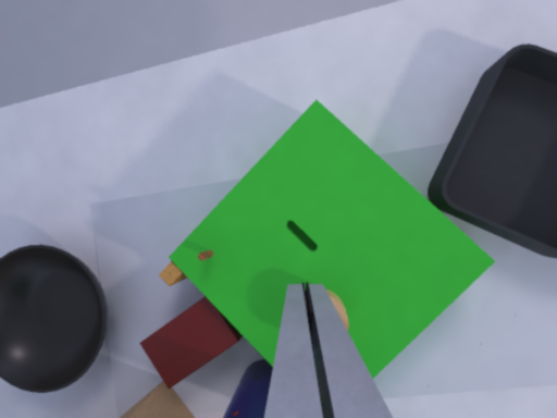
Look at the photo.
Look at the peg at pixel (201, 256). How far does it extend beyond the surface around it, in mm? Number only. 18
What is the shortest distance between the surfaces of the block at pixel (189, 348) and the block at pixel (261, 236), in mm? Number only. 4
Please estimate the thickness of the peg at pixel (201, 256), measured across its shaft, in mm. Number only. 7
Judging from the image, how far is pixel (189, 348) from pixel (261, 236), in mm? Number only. 125
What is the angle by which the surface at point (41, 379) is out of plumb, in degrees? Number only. 31
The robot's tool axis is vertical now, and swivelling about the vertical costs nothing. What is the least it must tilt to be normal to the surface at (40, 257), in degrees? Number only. 49
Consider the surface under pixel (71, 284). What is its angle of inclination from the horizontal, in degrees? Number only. 0
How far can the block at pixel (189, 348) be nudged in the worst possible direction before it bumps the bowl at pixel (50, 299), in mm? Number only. 38
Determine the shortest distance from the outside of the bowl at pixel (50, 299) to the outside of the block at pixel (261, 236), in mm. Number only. 86
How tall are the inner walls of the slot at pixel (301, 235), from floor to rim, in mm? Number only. 14
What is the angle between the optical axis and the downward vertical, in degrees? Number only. 7
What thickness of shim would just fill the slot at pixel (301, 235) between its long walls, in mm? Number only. 8
